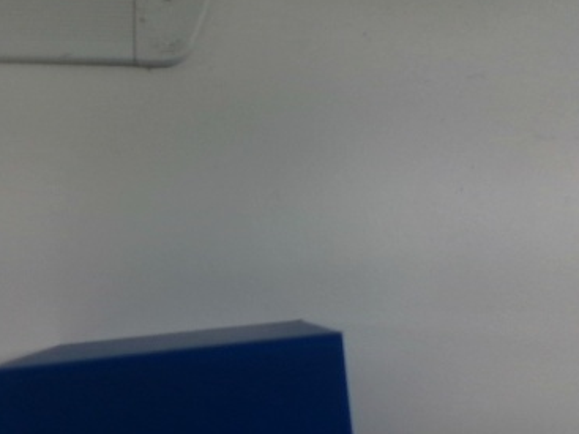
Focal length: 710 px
The point at 5,396 sits four inches from the camera.
Between the blue cube at pixel 171,425 and the point at 564,254, the one lying at greater depth is the point at 564,254.
In the real scene, the blue cube at pixel 171,425 and the point at 564,254 are separated by four inches, point to point.
